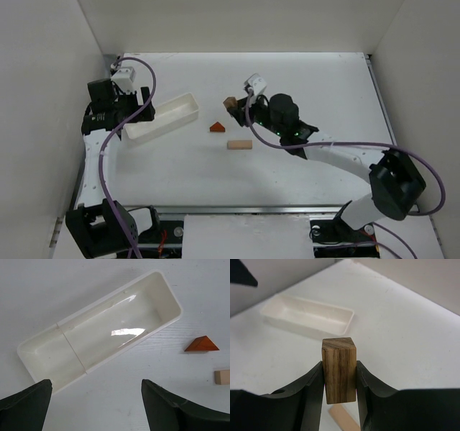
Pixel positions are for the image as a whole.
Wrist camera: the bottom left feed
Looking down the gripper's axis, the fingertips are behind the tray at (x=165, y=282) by 21 cm.
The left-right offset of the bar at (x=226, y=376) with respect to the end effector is 27 cm to the right.
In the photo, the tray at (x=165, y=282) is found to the right of the gripper.
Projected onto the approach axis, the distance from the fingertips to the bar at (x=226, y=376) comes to 12 cm.
